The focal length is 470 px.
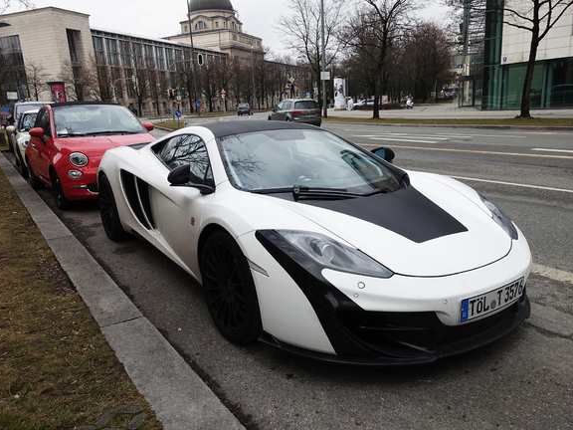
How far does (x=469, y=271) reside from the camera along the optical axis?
233cm

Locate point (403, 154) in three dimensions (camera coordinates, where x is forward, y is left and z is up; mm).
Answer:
(11606, -2919, 1502)

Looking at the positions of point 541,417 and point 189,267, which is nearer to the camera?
point 541,417

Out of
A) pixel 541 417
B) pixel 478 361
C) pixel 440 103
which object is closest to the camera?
pixel 541 417

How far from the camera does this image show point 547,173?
8065mm

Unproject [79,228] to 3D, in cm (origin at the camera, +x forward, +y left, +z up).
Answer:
(594, 262, -17)

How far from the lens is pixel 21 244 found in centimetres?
504

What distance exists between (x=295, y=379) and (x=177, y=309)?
1.31m

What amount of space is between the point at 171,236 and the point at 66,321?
945 millimetres

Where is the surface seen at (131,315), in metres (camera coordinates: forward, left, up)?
(3.24, 1.07, -0.69)

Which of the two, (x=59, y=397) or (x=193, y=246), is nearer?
(x=59, y=397)

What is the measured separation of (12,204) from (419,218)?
6.60m

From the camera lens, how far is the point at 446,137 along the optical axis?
1556cm

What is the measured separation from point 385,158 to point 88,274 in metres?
2.75

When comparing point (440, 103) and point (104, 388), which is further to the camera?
point (440, 103)

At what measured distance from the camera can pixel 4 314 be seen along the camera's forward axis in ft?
11.0

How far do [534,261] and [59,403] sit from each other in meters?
3.72

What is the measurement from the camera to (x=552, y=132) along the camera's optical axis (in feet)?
51.3

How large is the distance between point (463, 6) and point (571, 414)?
23.8 m

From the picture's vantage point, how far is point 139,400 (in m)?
2.32

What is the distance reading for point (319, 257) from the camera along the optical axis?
235cm

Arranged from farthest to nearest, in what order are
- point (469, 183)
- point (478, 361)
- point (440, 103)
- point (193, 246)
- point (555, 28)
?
point (440, 103), point (555, 28), point (469, 183), point (193, 246), point (478, 361)

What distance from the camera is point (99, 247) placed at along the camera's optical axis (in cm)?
510
